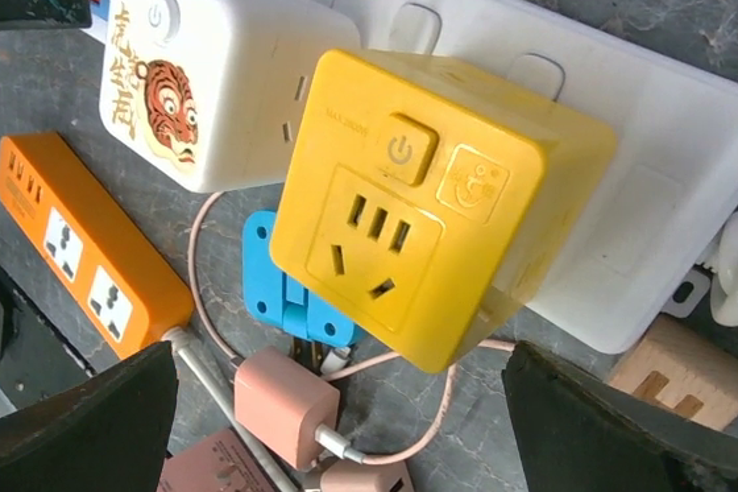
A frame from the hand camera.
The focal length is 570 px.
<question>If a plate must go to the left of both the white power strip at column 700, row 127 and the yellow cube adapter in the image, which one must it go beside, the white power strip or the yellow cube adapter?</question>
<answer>the yellow cube adapter</answer>
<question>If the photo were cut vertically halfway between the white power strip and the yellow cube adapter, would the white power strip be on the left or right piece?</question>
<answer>right</answer>
